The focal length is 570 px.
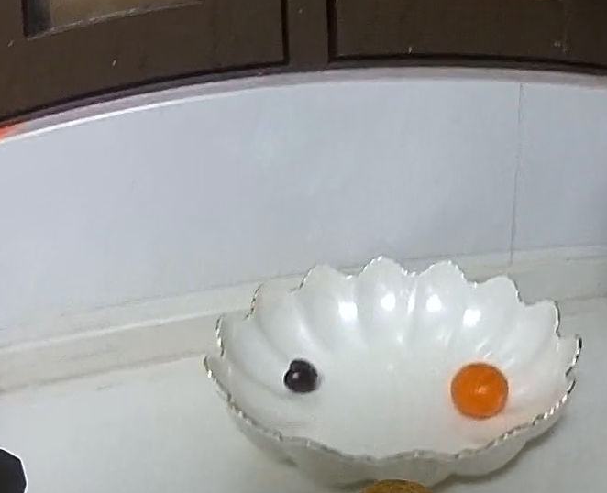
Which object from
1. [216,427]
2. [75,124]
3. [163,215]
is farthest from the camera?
[163,215]

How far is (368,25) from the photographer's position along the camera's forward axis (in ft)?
1.817

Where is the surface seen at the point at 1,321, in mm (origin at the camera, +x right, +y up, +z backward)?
(-320, -60, -533)

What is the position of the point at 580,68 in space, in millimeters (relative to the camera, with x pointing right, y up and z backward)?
(312, 227, -593)

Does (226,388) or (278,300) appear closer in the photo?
(226,388)

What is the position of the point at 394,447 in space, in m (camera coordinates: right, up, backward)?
(0.065, -0.146, -0.390)

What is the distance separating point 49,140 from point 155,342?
0.226 m

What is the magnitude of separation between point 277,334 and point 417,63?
1.037 ft

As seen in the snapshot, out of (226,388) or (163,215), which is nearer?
(226,388)

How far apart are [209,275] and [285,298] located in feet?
0.276

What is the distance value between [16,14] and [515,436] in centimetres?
59.3

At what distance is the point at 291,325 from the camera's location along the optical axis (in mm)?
516

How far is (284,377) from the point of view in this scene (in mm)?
461

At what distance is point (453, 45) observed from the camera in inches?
22.46

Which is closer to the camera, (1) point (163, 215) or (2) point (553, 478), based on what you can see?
(2) point (553, 478)

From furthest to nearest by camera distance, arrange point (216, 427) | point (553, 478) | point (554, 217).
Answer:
point (554, 217), point (216, 427), point (553, 478)

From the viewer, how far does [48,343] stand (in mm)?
537

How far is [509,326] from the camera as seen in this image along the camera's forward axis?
469 mm

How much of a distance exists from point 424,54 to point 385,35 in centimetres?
4.6

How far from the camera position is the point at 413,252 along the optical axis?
57.3 cm

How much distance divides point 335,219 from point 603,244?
32.1 cm

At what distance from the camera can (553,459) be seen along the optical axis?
1.193 feet

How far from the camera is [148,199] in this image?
519 millimetres
